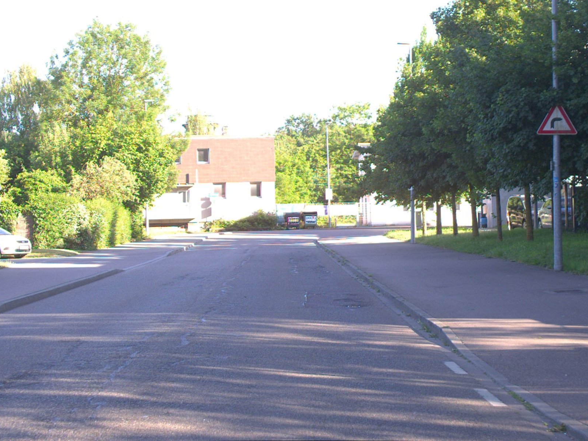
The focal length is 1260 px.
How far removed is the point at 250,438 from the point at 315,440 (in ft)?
1.40

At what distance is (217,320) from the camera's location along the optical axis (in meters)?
16.1

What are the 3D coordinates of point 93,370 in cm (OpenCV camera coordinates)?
(-181, 134, 1136)

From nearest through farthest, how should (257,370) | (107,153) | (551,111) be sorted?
(257,370) → (551,111) → (107,153)

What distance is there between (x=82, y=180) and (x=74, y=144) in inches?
553

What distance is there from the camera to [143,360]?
11.9m

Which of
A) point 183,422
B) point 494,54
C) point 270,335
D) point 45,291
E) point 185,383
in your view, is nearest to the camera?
point 183,422

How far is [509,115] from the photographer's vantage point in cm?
2679

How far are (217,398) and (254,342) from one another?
13.2 feet

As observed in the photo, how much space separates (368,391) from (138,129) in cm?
6107

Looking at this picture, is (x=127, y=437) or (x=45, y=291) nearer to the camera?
(x=127, y=437)

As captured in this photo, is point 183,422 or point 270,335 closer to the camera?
point 183,422

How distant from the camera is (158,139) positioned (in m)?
71.4

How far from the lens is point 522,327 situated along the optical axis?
47.7 feet

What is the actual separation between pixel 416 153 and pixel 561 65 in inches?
738

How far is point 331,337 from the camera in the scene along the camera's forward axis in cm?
1421

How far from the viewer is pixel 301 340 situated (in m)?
13.9

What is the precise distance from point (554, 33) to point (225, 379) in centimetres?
2036

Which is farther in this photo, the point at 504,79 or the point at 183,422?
the point at 504,79

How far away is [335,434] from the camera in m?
8.16

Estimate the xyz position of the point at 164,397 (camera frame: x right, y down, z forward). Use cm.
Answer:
(-100, 137, 978)

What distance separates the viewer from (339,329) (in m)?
15.2

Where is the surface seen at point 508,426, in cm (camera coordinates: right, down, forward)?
(147, 139, 858)
